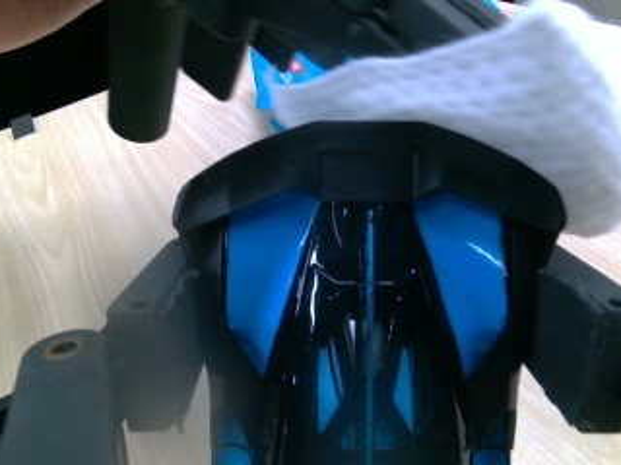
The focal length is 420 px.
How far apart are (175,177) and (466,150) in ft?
0.96

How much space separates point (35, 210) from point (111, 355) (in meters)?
0.33

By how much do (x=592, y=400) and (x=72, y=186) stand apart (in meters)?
0.37

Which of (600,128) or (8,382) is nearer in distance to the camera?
(600,128)

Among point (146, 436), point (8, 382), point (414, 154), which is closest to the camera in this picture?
point (414, 154)

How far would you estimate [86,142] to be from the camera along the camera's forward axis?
1.293 ft

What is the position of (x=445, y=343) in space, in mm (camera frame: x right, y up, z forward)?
(25, -21, 77)

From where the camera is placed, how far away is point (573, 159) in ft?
0.27

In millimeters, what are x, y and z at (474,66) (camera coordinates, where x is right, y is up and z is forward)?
(31, 31, 79)

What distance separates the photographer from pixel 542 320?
7.6 centimetres

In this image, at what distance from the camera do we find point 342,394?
79 millimetres

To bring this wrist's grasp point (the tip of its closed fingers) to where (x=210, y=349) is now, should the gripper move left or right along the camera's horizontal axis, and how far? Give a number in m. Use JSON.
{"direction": "left", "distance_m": 0.029}

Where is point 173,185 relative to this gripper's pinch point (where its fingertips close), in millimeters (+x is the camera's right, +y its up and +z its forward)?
(-115, 43, 211)

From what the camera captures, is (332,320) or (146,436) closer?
(332,320)

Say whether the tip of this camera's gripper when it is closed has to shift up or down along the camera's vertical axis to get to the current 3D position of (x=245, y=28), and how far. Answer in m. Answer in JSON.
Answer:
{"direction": "up", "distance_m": 0.046}

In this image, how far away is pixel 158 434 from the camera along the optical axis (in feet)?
0.62

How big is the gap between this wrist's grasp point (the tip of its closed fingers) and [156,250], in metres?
0.20

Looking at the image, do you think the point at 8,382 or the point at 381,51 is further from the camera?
the point at 8,382

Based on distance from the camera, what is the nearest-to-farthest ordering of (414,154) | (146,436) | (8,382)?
(414,154), (146,436), (8,382)

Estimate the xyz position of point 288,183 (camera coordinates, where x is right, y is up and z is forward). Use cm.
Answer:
(-0.4, 0.8, 7.2)

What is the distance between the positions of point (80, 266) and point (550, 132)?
28.0 centimetres

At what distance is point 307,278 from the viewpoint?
0.261 feet

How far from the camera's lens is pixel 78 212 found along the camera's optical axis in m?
0.32

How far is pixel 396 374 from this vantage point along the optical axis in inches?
3.09

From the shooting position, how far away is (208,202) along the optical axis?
0.07 meters

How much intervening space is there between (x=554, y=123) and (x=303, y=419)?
0.241ft
